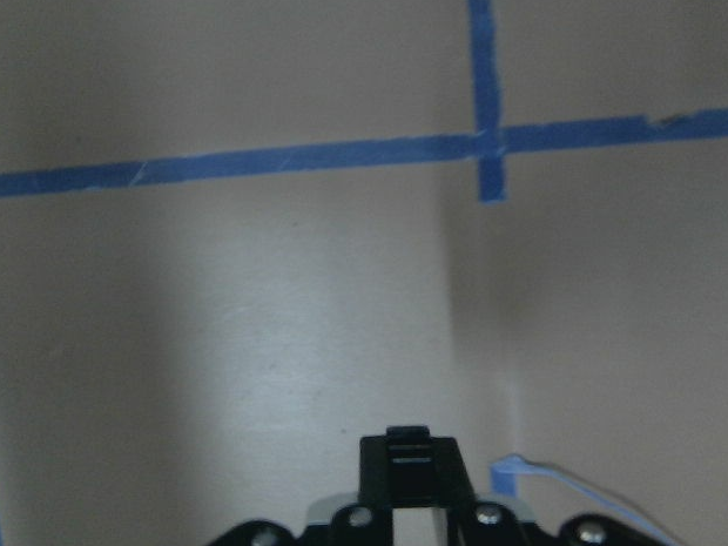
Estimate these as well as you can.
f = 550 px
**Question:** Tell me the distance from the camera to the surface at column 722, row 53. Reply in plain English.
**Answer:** Seen from the camera, the surface at column 722, row 53 lies at a depth of 18.6 cm.

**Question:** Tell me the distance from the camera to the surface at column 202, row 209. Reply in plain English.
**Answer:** Seen from the camera, the surface at column 202, row 209 lies at a depth of 22.1 cm.

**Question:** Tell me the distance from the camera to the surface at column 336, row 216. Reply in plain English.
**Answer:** Seen from the camera, the surface at column 336, row 216 lies at a depth of 21.4 cm.

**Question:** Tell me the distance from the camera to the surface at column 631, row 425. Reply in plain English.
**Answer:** Seen from the camera, the surface at column 631, row 425 lies at a depth of 20.9 cm.

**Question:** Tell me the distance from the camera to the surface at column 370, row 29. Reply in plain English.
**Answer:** Seen from the camera, the surface at column 370, row 29 lies at a depth of 20.2 cm.

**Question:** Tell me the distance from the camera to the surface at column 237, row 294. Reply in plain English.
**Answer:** Seen from the camera, the surface at column 237, row 294 lies at a depth of 22.4 cm.

